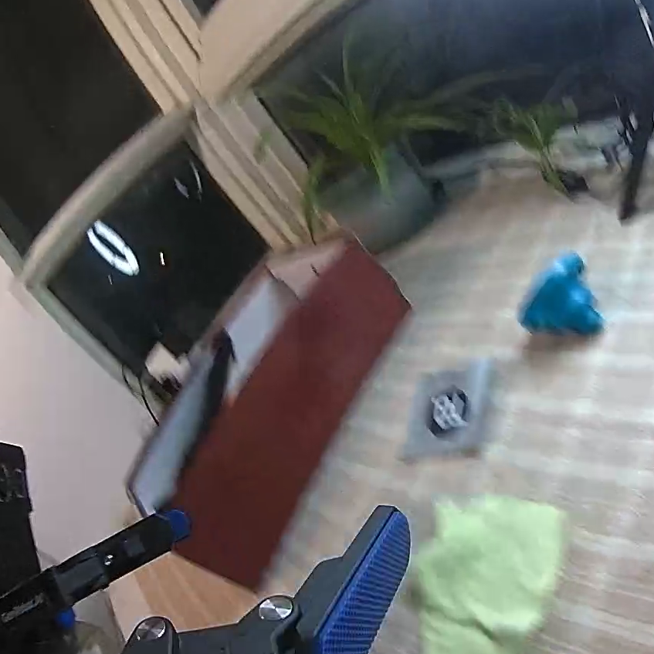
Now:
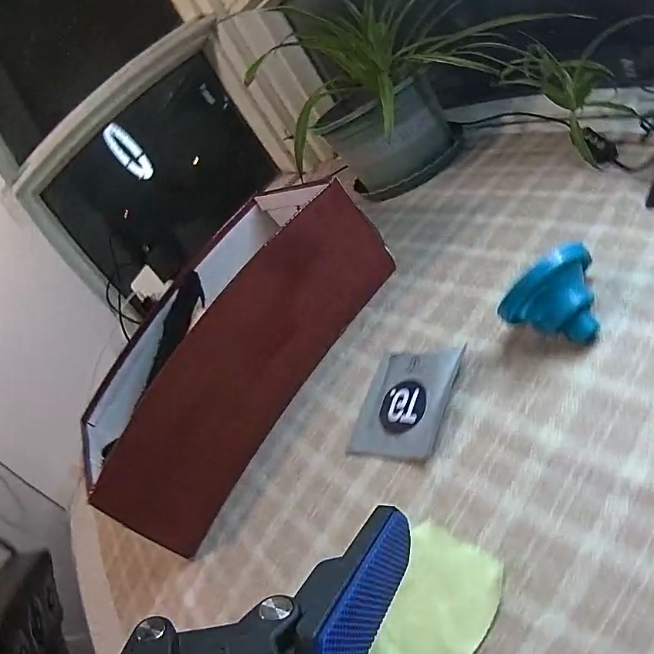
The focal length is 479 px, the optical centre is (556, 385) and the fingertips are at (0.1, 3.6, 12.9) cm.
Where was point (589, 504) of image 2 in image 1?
[622, 450]
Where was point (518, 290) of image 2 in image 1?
[529, 298]
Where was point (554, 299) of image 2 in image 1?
[561, 301]
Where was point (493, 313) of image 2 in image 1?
[510, 323]
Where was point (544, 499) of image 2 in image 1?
[586, 455]
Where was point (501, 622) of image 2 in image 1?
[574, 557]
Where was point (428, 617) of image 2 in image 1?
[506, 570]
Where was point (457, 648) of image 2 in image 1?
[537, 589]
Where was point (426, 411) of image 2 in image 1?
[469, 410]
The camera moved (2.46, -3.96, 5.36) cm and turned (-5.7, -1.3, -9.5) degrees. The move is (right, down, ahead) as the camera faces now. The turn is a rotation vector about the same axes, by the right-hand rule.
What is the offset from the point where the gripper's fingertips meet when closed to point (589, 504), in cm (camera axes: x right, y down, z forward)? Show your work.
In image 1: (622, 450)
Lens distortion: small
Corrected for the turn = (622, 450) rotated by (5.7, 1.3, 9.5) degrees = (625, 413)
Disparity in y = 413 - 504 = -91 px
Pixels from centre = 413 - 385 = 28 px
Depth = (focal length * move down - pixels from centre * move ahead) / disparity = (479 * (-3.96) - 28 * 5.36) / (-91) = (-1896.84 - 150.08) / (-91) = -2046.92 / (-91) = 22.5 cm
Right of the camera = (x - centre x) * depth / focal length = (589 - 556) * 22.5 / 479 = 1.6 cm
Down from the camera = (y - centre y) * depth / focal length = (504 - 385) * 22.5 / 479 = 5.6 cm
From the fingertips = (right, down, depth) - fingertips = (1.6, 5.6, 22.5) - (0.1, 3.6, 12.9) = (1.5, 2.0, 9.6) cm
If I closed now, would that point be between the fingertips? no
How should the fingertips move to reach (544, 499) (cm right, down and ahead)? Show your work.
In image 1: (586, 455)
Lens distortion: small
Corrected for the turn = (586, 455) rotated by (5.7, 1.3, 9.5) degrees = (589, 412)
Disparity in y = 412 - 499 = -87 px
Pixels from centre = 412 - 385 = 27 px
Depth = (focal length * move down - pixels from centre * move ahead) / disparity = (479 * (-3.96) - 27 * 5.36) / (-87) = (-1896.84 - 144.72) / (-87) = -2041.56 / (-87) = 23.5 cm
Right of the camera = (x - centre x) * depth / focal length = (544 - 556) * 23.5 / 479 = -0.6 cm
Down from the camera = (y - centre y) * depth / focal length = (499 - 385) * 23.5 / 479 = 5.6 cm
From the fingertips = (right, down, depth) - fingertips = (-0.6, 5.6, 23.5) - (0.1, 3.6, 12.9) = (-0.7, 2.0, 10.6) cm
If I closed now, would that point be between the fingertips? no
